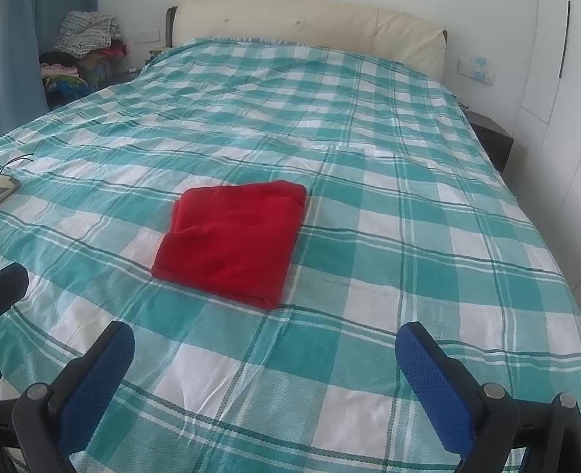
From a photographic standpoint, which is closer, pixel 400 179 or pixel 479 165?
pixel 400 179

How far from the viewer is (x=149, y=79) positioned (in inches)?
53.03

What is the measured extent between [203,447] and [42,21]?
2530 millimetres

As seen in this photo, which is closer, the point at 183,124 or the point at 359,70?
the point at 183,124

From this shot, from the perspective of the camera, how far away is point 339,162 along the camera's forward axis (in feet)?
2.347

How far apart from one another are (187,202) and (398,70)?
1369mm

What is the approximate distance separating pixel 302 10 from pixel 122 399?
1.803 meters

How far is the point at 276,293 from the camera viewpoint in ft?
1.277

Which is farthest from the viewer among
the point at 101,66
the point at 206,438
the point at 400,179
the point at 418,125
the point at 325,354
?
the point at 101,66

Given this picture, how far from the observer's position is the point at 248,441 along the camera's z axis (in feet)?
0.813

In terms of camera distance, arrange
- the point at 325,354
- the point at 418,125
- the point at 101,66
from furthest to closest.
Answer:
the point at 101,66 → the point at 418,125 → the point at 325,354

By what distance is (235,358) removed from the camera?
0.323 metres

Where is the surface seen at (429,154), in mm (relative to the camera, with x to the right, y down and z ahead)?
(412, -237, 824)

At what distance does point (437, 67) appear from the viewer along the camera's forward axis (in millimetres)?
1381

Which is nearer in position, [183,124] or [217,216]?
[217,216]

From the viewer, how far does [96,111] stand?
961mm

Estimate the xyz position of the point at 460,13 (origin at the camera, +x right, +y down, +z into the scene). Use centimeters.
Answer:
(103.2, -128.6, 126.4)

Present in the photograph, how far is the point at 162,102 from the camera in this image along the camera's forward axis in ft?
3.439

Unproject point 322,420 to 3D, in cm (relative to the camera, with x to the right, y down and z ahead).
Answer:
(3.5, 18.5, 27.4)

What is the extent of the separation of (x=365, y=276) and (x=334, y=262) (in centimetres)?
5.1

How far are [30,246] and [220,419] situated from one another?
0.453 m

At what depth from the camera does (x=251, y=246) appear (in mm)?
430

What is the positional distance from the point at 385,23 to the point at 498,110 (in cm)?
91.4
